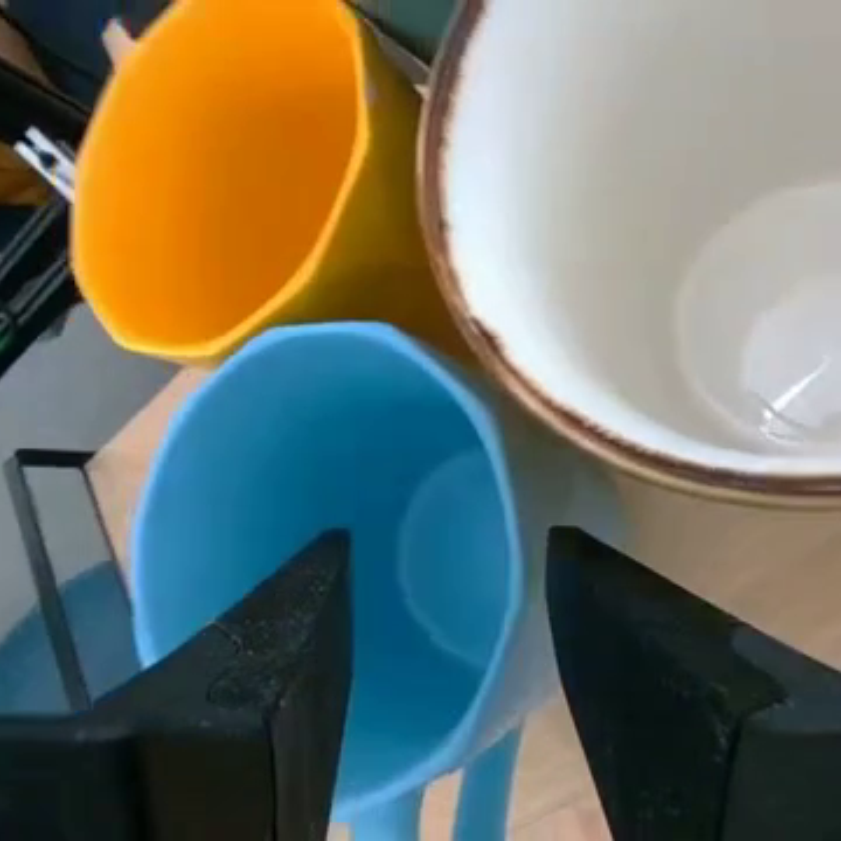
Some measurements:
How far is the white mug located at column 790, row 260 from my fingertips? Approximately 118 millimeters.
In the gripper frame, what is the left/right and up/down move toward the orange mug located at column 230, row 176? 55 millimeters to the left; 46 millimeters up.
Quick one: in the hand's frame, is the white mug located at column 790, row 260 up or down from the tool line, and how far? 30 millimeters up.
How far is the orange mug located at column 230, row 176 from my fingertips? Approximately 142 millimeters.
